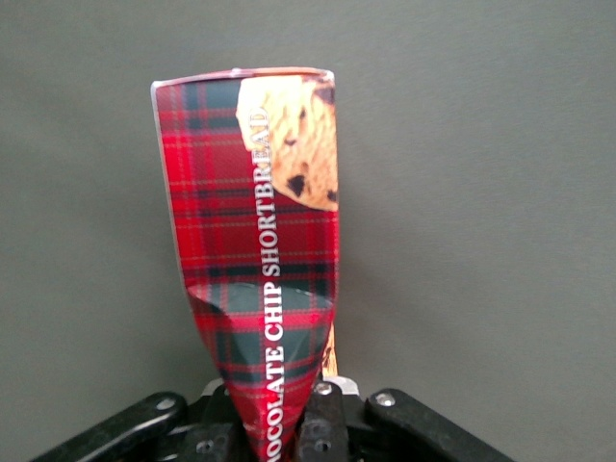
- Which of these two is further from the camera: the surface at (67, 49), the plaid carton at (252, 241)?
- That would be the surface at (67, 49).
- Quick one: depth of the surface at (552, 63), in mm? Roughly is fine.
- 160 mm.
- Quick check: how far is the plaid carton at (252, 241) from the surface at (550, 320), in mm? Roughly is fine.
- 169 mm or so.
- What's the camera's distance to the surface at (550, 320), in mm? Roughly is fine.
- Approximately 184 mm.
